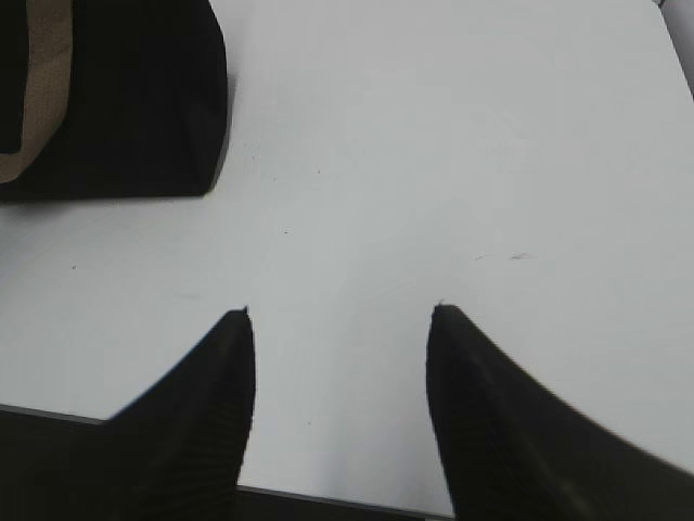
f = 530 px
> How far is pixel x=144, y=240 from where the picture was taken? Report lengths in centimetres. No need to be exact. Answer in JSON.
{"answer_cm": 39}
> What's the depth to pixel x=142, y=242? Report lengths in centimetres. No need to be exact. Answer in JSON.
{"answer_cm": 39}
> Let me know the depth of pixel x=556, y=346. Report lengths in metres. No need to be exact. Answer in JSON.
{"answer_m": 0.34}
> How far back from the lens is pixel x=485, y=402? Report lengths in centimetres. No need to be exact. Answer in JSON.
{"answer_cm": 8}
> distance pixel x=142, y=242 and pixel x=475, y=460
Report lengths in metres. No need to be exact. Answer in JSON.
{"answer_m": 0.34}
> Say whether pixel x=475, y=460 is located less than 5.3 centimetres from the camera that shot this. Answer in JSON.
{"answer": false}
